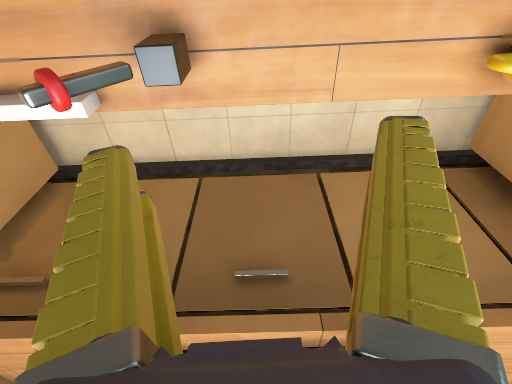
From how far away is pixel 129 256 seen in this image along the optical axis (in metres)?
0.079

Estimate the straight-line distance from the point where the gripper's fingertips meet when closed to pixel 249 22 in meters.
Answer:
0.235

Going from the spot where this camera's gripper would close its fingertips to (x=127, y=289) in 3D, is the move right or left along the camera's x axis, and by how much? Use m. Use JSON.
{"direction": "left", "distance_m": 0.033}

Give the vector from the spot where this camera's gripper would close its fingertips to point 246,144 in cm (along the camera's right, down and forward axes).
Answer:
(-4.8, -22.8, 122.2)

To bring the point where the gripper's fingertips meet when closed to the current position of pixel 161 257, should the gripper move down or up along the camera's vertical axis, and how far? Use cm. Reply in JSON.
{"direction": "down", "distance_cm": 4.3}

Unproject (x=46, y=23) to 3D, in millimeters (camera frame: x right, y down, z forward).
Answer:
(-235, -189, 301)

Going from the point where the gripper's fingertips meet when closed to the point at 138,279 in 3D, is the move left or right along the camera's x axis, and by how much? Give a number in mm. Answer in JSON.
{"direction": "left", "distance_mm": 32}

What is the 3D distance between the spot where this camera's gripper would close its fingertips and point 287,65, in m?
0.236

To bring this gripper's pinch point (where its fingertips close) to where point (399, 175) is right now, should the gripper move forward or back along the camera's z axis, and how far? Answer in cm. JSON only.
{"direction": "back", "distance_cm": 5.4}

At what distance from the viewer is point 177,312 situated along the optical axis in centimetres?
84.4

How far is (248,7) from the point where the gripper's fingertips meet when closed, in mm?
238

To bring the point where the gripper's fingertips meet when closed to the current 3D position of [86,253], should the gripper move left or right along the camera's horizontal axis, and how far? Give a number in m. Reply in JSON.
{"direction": "left", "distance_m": 0.050}

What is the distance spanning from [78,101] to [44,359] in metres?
0.343

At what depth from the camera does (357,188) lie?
4.132 ft

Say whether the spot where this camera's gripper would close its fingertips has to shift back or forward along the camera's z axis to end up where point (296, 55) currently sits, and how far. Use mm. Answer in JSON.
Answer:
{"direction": "forward", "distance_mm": 178}

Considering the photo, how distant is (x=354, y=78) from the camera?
341 mm

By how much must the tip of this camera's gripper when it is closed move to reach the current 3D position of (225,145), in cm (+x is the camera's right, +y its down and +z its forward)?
(-15.5, -22.4, 122.5)

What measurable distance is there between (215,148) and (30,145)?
0.810 metres

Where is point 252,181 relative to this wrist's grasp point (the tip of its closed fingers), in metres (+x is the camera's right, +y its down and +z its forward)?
(-0.017, -0.038, 1.188)
